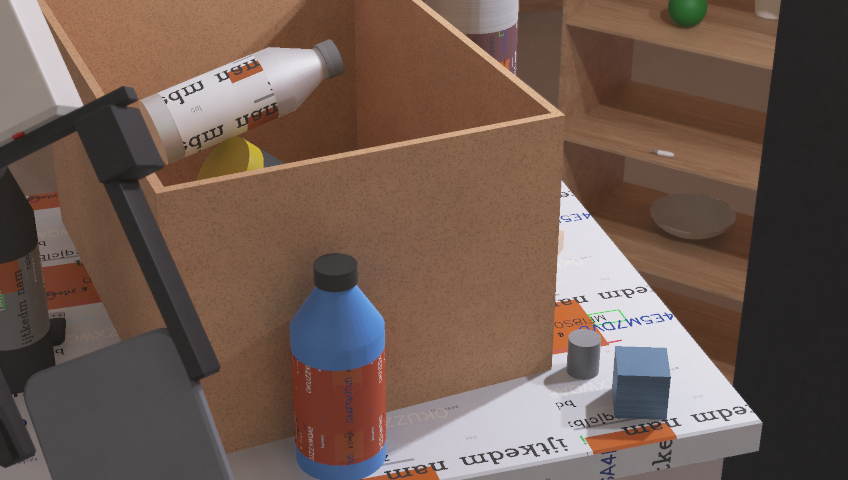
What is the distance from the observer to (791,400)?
1.70 meters

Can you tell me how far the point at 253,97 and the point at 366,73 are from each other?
260 mm

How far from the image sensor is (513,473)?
1.08 metres

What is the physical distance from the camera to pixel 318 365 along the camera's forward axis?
3.345 ft

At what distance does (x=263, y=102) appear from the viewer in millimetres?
1184

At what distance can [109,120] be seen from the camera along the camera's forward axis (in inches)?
23.03

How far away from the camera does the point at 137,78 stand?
1.36 metres

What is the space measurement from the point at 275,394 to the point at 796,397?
2.622 feet

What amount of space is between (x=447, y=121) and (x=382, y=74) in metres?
0.14

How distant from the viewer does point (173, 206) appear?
3.229 ft

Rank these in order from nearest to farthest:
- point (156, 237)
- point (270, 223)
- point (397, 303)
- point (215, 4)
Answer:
point (156, 237), point (270, 223), point (397, 303), point (215, 4)

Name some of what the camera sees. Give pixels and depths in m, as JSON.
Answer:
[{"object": "block", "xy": [641, 382], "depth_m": 1.117}, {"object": "cylinder", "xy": [583, 354], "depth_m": 1.166}]

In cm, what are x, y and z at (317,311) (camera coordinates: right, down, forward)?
(-7.2, 4.8, 101.6)

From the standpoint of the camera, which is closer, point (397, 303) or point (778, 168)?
point (397, 303)

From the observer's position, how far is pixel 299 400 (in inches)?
41.25

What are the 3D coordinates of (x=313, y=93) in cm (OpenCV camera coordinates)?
(-10.6, -14.0, 144.1)

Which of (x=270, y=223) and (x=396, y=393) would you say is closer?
(x=270, y=223)

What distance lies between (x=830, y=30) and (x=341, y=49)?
493 millimetres
